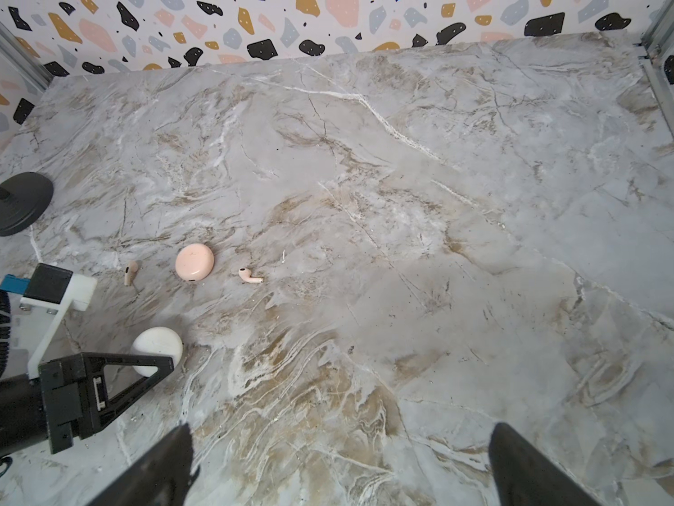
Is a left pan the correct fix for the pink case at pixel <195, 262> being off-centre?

yes

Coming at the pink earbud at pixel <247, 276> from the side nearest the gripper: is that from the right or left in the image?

right

